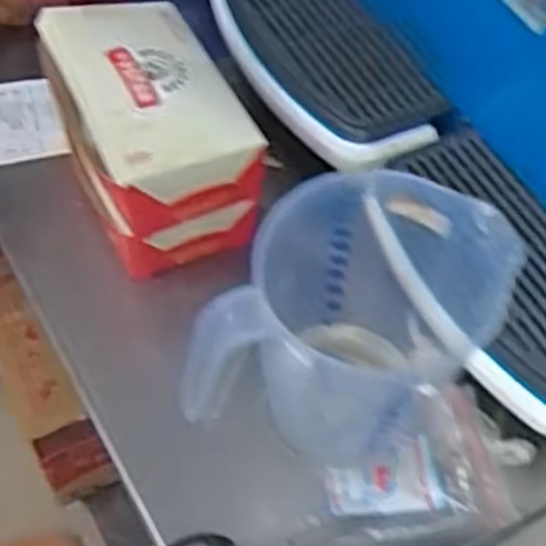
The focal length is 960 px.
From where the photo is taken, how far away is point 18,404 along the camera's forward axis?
1.316 meters

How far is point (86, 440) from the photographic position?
1.256 metres

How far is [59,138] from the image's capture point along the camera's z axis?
0.852 m

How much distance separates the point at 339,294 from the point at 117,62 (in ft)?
0.806

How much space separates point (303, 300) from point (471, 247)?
5.82 inches

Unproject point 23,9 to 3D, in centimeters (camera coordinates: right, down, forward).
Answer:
(-23.8, -25.1, 90.7)

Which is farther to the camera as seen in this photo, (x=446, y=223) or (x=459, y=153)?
(x=459, y=153)

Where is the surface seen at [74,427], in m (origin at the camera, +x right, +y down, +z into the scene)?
(-0.264, 0.205, 1.260)

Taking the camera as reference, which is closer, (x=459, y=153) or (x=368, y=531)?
(x=368, y=531)

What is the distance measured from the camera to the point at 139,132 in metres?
0.701

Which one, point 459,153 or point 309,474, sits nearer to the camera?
point 309,474

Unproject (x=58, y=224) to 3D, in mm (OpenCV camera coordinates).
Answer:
(-187, -42, 826)

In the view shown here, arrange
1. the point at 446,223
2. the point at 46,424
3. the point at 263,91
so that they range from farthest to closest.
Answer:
1. the point at 46,424
2. the point at 263,91
3. the point at 446,223

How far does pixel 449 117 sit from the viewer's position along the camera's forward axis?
809 mm

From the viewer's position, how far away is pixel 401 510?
2.224ft

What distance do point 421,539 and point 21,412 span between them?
78.0 centimetres

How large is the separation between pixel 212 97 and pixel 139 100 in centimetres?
5.6

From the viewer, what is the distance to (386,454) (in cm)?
69.9

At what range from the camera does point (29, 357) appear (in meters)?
1.323

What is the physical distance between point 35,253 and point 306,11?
341 millimetres

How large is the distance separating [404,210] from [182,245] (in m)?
0.208

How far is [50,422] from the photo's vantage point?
4.180ft

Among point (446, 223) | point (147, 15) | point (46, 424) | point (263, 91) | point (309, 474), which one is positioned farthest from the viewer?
point (46, 424)
